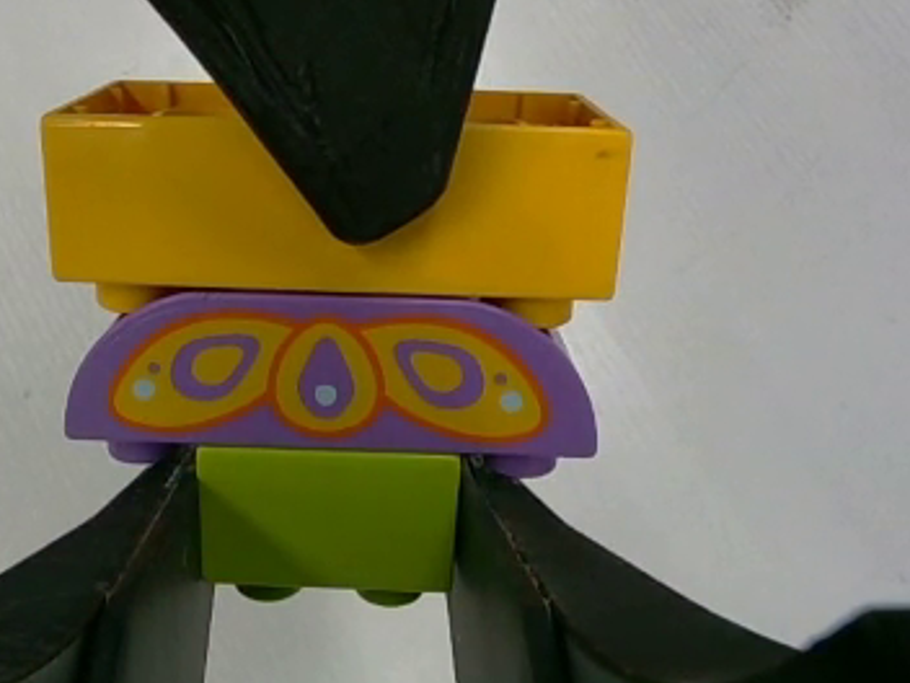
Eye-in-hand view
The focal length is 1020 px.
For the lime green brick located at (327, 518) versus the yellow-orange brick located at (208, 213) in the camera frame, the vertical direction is down.
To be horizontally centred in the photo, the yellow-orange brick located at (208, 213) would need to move right.
